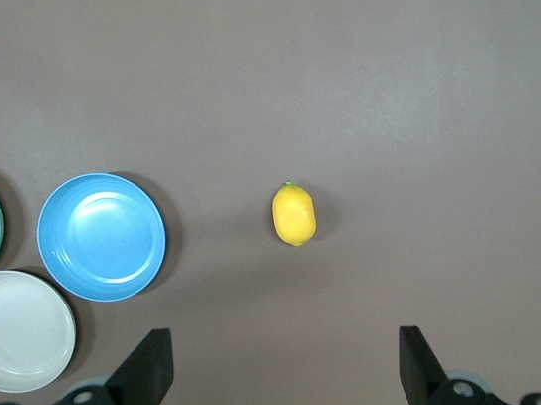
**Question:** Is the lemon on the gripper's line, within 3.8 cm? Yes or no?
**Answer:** Yes.

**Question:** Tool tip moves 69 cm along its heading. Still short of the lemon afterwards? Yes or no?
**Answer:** No.

